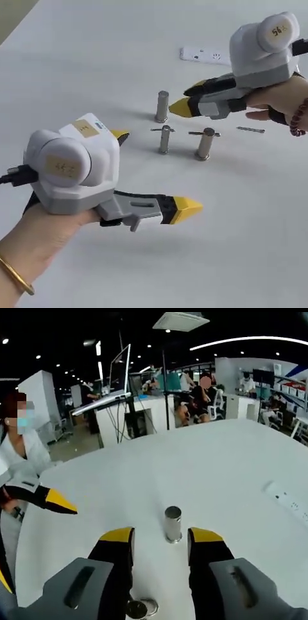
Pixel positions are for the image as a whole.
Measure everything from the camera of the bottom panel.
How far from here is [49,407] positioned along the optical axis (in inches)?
107.81

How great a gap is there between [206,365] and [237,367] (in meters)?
1.247

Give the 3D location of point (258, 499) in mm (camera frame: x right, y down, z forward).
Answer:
(213, 67, 210)

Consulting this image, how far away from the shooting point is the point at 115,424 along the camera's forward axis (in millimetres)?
1821

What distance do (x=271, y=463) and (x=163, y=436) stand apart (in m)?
0.399

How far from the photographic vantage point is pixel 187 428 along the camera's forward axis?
0.580 metres

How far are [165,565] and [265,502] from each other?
22.5cm

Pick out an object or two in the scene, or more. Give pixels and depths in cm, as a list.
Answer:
- monitor (121, 370): 51.3 cm

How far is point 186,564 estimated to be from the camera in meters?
0.143

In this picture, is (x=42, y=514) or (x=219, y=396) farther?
(x=219, y=396)

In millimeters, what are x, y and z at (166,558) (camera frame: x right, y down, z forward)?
(16, 127, 156)

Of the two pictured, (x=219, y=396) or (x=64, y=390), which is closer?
(x=219, y=396)

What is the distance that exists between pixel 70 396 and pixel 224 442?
463.4 centimetres

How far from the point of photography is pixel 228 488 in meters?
0.251

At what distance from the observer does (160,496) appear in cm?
26.1

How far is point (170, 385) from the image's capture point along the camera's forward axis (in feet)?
4.814

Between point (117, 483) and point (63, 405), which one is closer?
point (117, 483)

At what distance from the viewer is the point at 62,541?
17.6 centimetres
